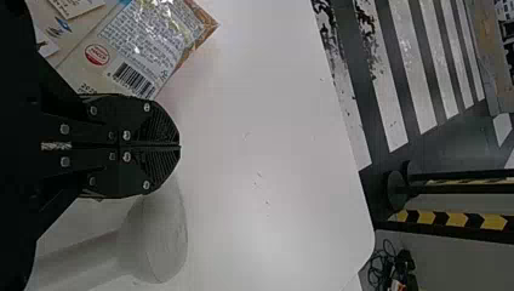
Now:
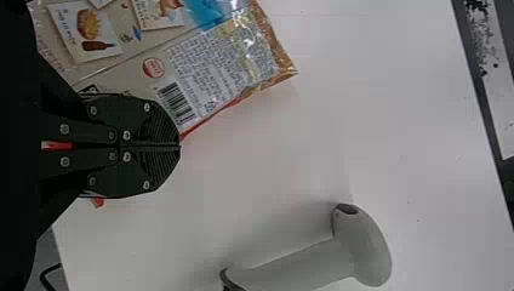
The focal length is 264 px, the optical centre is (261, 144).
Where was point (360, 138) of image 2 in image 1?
[191, 112]
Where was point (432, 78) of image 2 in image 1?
[285, 55]
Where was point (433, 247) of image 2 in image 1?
[284, 230]
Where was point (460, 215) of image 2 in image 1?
[315, 194]
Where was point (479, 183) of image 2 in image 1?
[335, 163]
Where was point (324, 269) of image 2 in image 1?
[76, 269]
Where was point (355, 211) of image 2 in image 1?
[153, 191]
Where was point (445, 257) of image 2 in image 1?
[298, 239]
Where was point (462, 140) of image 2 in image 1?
[318, 120]
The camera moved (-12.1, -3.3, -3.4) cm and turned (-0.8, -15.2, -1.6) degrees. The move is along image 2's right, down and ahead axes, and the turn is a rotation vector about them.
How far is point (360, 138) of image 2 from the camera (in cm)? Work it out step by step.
Match in image 1: (191, 112)
Lens distortion: small
Without the rotation = (191, 112) rotated by (0.8, 15.2, 1.6) degrees = (263, 108)
Shift in x = 263 − 360 = -97 px
Pixels from centre = 263 − 261 = 2 px
Depth = (focal length × move right − pixels from centre × move ahead) ÷ shift = (264 × (-12.1) − 2 × (-3.4)) ÷ (-97) = (-3194.4 − (-6.8)) ÷ (-97) = -3187.6 ÷ (-97) = 32.9 cm
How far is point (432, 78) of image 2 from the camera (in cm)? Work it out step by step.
Match in image 1: (285, 55)
Lens distortion: small
Without the rotation = (285, 55) rotated by (0.8, 15.2, 1.6) degrees = (362, 47)
Shift in x = 362 − 432 = -70 px
Pixels from centre = 362 − 261 = 101 px
Depth = (focal length × move right − pixels from centre × move ahead) ÷ shift = (264 × (-12.1) − 101 × (-3.4)) ÷ (-70) = (-3194.4 − (-343.4)) ÷ (-70) = -2851 ÷ (-70) = 40.7 cm
